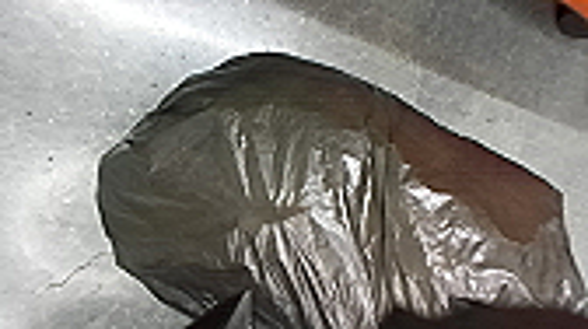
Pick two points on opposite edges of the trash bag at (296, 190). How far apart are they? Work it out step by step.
Physical span ≈ 33.2 cm
Edges: (99, 190), (554, 190)
Apparent span = 554 - 99 = 455 px
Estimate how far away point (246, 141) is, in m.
0.186
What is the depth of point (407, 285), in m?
0.177
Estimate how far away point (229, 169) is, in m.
0.186
